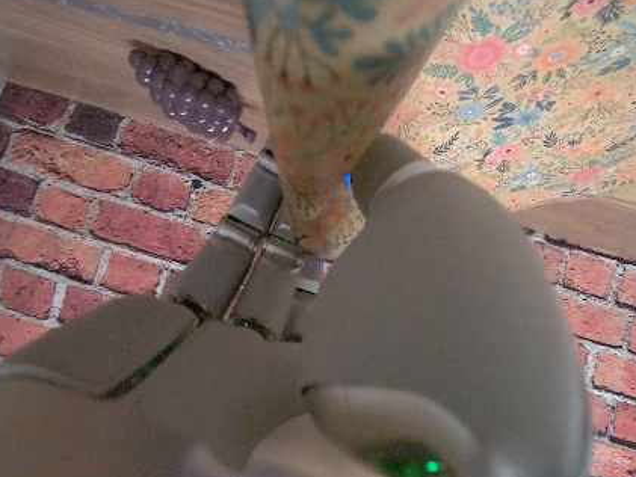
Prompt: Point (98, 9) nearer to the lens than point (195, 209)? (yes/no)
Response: Yes.

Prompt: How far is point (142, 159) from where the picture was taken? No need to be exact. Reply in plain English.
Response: 23 inches or so.

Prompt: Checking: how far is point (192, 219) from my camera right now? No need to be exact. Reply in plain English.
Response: Roughly 23 inches from the viewpoint.

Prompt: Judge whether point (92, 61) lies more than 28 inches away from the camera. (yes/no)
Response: No.

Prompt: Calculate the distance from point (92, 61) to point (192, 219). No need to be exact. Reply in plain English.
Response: That's roughly 9 inches.

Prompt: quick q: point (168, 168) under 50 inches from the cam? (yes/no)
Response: Yes.

